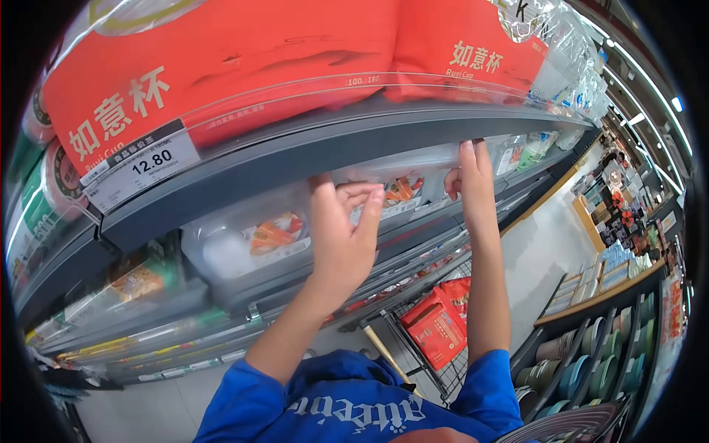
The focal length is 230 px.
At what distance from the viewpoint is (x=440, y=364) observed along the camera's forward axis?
931mm

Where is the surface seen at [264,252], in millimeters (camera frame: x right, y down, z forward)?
(-131, 34, 322)

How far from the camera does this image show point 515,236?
2115 mm

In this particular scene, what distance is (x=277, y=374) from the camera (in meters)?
0.29

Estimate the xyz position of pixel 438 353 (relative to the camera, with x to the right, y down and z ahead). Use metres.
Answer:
(0.415, 0.601, 0.930)

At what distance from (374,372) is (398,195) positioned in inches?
18.18

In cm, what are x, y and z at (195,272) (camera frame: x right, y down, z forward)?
(-26.3, 7.1, 31.0)

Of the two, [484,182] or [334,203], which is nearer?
[334,203]

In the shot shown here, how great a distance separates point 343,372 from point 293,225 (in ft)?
1.32

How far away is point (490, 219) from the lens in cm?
27.1

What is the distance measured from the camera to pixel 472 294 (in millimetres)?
333

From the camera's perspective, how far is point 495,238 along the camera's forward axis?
0.914 ft

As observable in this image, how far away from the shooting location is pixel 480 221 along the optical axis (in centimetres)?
27.0

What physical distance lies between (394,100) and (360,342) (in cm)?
160.1

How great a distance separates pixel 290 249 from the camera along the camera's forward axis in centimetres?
34.7

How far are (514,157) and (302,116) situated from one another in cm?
65.1

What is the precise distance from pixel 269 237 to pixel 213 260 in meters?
0.10

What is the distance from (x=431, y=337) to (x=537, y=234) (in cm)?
249.3

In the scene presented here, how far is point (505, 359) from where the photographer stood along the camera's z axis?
0.924 feet
